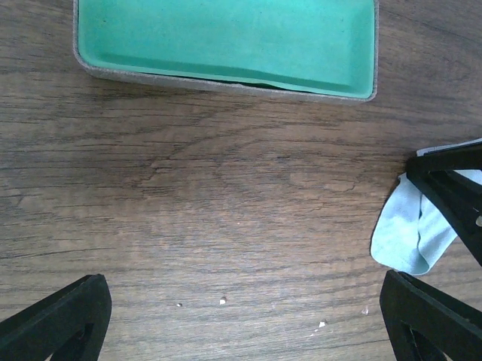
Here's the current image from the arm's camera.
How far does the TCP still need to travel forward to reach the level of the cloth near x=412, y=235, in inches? 4.0in
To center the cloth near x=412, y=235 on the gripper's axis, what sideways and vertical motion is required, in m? Right by 0.118m, down by 0.049m
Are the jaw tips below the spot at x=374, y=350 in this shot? No
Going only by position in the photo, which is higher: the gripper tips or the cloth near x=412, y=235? The cloth near x=412, y=235
